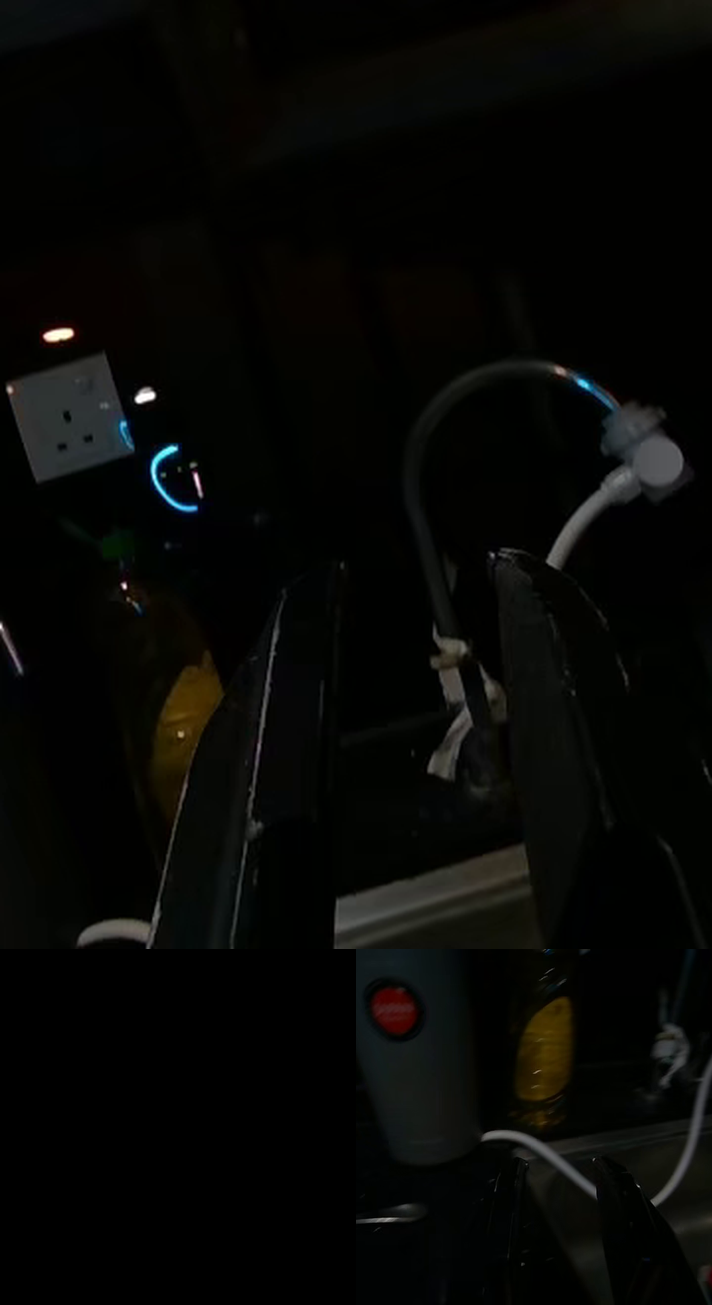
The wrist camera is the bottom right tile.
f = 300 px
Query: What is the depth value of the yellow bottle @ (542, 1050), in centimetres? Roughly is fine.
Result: Around 37 centimetres
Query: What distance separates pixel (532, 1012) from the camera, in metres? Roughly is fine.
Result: Around 0.35 metres
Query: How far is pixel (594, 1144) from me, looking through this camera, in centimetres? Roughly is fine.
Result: Around 41 centimetres
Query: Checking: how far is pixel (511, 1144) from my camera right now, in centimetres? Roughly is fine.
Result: Around 36 centimetres
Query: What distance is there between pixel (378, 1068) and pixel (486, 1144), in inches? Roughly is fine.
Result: Around 6 inches
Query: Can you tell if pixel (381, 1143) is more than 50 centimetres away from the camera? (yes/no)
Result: No
